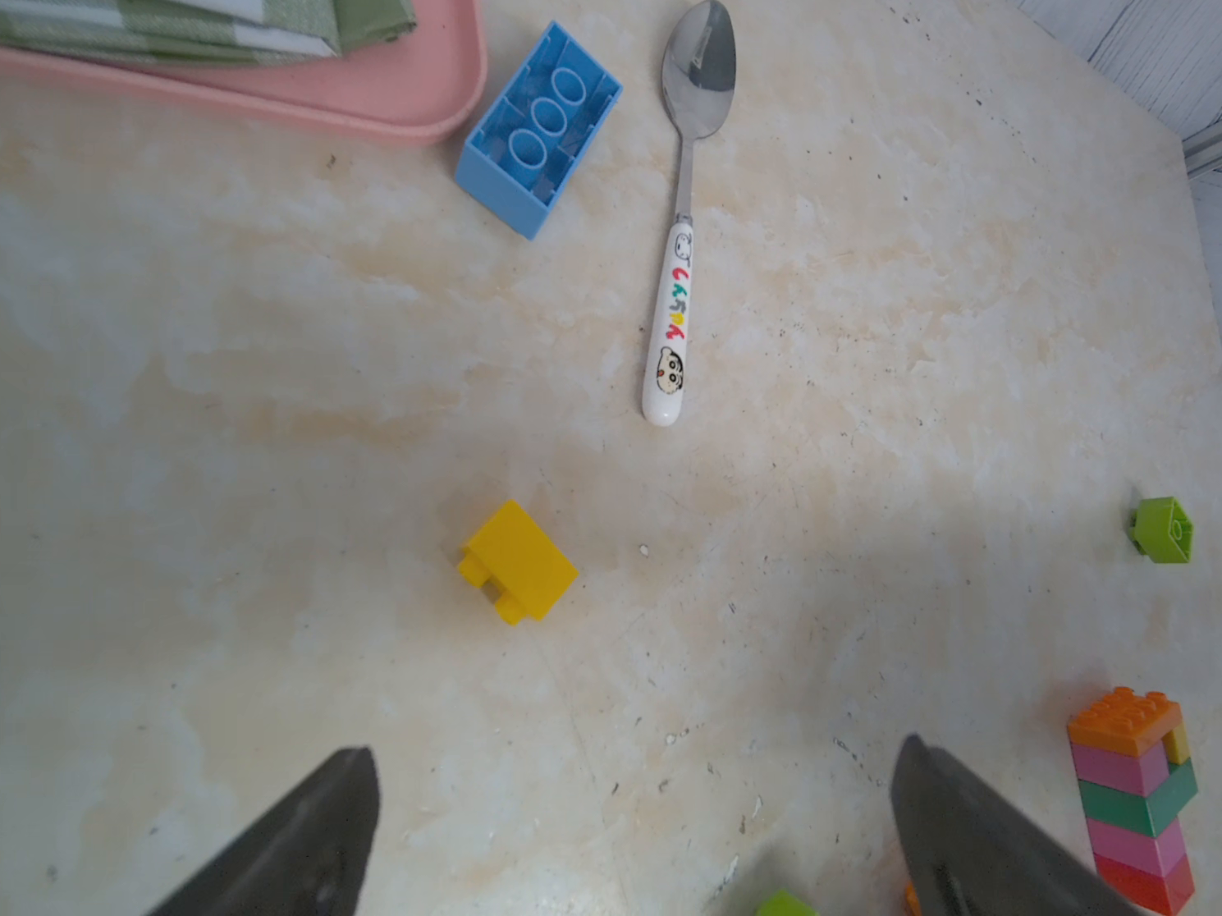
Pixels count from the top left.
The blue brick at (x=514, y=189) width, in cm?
It's about 3.7 centimetres across.

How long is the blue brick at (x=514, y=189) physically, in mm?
That's around 67 millimetres.

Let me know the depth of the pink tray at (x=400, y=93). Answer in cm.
18.6 centimetres.

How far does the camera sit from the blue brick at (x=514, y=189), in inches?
Somewhere near 7.1 inches.

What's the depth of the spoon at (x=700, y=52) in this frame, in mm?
Maybe 240 millimetres.

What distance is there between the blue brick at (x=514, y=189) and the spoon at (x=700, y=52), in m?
Estimated: 0.123 metres.

